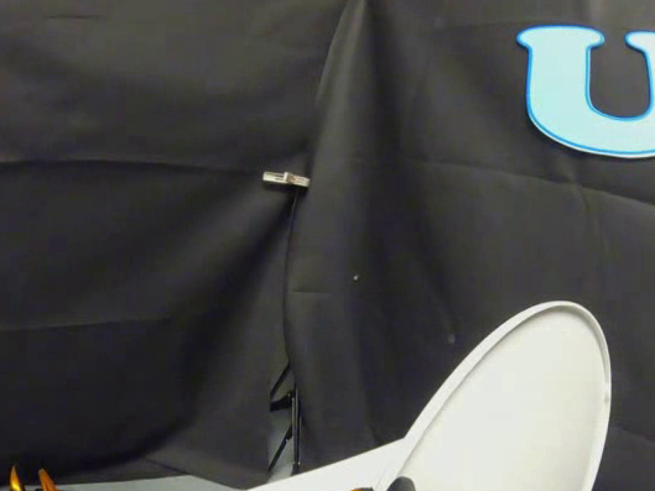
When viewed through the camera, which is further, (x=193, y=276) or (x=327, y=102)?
(x=327, y=102)

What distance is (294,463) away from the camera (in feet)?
3.559

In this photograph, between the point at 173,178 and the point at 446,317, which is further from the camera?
the point at 173,178

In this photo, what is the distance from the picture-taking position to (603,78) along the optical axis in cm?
55.2

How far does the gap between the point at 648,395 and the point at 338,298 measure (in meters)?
0.773

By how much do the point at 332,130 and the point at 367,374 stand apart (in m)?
0.769

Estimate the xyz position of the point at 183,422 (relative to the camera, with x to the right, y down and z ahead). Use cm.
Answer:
(-44.0, 55.2, 102.2)

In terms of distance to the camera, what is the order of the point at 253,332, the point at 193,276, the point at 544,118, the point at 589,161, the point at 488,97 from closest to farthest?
the point at 589,161 < the point at 544,118 < the point at 488,97 < the point at 193,276 < the point at 253,332

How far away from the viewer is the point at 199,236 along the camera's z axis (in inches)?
37.76

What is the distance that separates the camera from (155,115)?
822mm

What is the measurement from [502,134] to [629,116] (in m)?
0.254

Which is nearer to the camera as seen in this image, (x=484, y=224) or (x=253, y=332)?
(x=484, y=224)

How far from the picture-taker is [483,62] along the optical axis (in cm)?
76.1

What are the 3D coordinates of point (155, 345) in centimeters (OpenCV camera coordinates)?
(-43.5, 25.7, 92.0)

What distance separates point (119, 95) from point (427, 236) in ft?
2.547

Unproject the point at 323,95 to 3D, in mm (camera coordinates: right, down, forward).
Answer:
(-27, -503, 1111)

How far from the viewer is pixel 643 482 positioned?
1.293 ft

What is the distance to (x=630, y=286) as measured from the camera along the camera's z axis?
49.8cm

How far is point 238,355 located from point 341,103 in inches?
33.38

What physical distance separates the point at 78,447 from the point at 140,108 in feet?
3.274

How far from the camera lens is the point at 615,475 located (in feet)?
1.433

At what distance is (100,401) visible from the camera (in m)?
0.866

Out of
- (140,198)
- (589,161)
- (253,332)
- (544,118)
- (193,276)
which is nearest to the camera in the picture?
(589,161)
